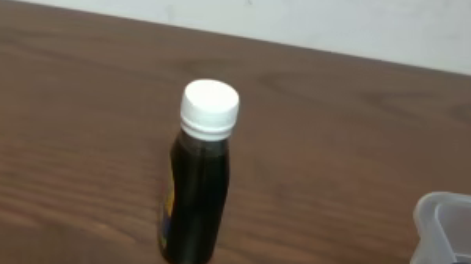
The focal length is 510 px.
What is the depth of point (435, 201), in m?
0.231
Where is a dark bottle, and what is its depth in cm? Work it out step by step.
Position in the image: (209, 104)
Edge pixels: (170, 170), (228, 179)
Size in the image = √((228 - 170)² + (179 - 170)²) = 59 px
Real size ≈ 3.2 cm
Depth = focal length × real size / size in the image = 510 × 3.2 / 59 = 27.7 cm
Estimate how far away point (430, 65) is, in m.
0.612
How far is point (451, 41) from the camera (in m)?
0.594
